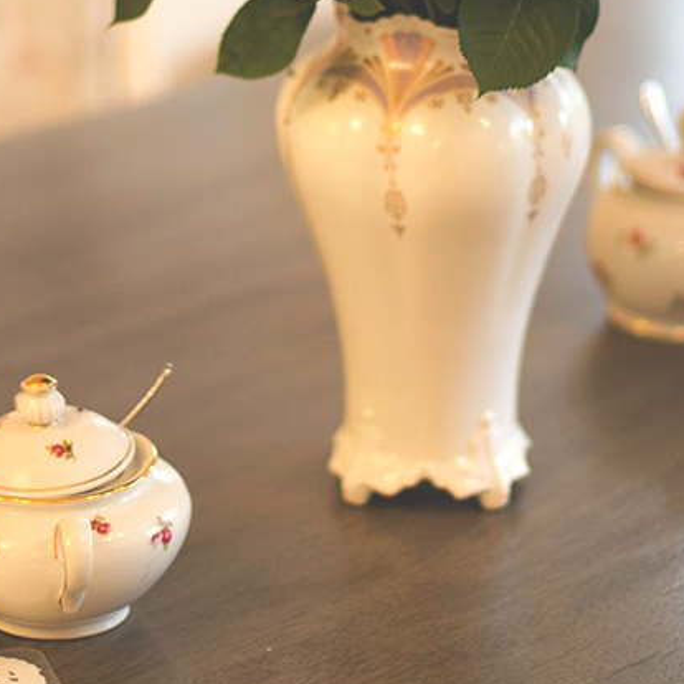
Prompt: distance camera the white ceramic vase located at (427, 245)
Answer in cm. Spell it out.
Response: One hundred ten centimetres.

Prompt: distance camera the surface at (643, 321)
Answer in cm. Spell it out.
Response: One hundred thirty-five centimetres.

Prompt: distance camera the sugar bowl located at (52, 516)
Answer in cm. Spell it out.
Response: One hundred one centimetres.

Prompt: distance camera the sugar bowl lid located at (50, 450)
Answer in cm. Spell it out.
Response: One hundred two centimetres.

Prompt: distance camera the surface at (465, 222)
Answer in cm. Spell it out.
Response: One hundred nine centimetres.

